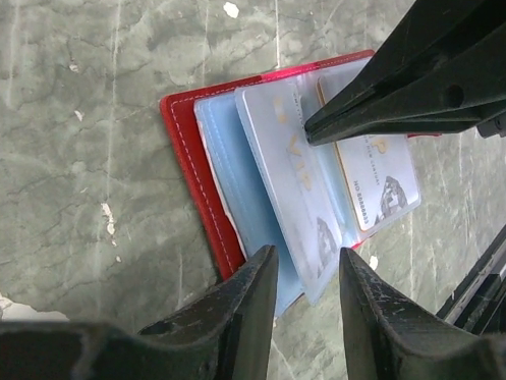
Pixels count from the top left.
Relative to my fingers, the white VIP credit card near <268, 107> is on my left.
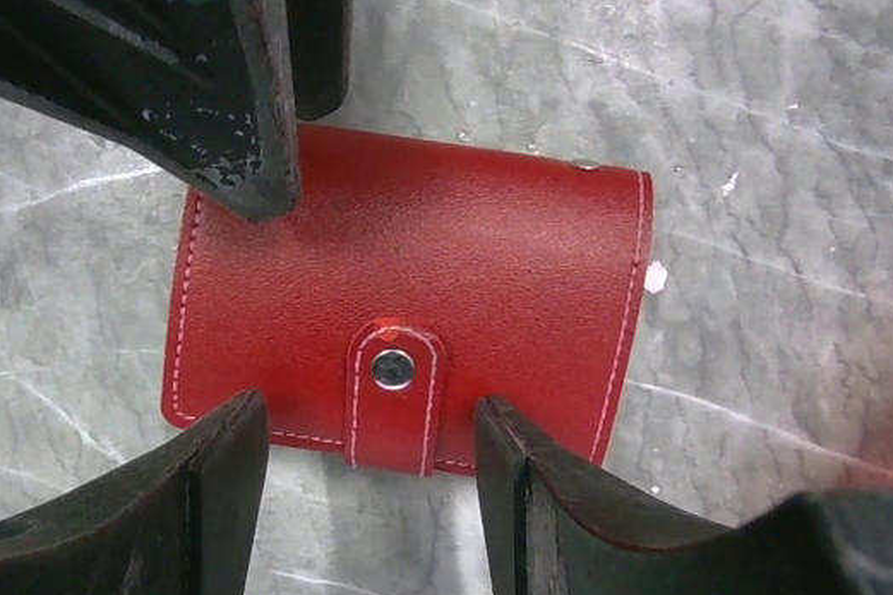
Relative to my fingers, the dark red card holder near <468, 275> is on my right.
